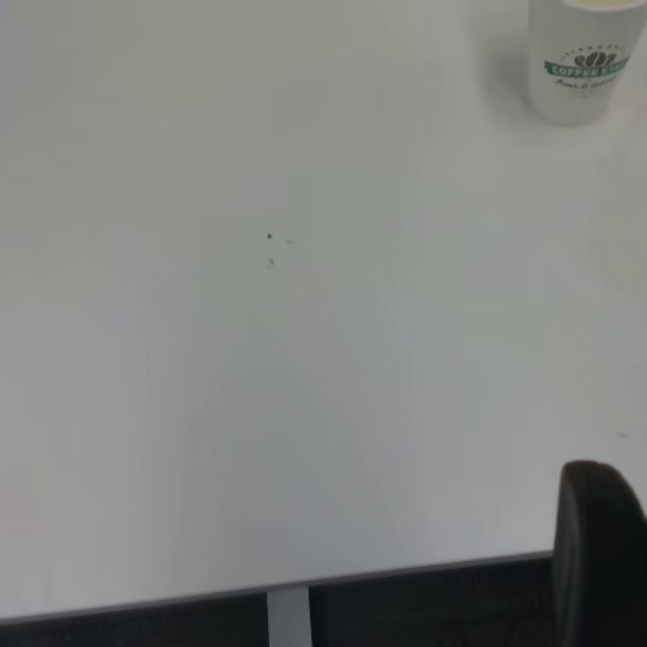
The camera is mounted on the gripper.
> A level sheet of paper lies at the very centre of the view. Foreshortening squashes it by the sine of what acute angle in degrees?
62
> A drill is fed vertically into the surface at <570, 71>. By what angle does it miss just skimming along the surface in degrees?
7
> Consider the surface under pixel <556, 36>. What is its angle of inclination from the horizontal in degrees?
84
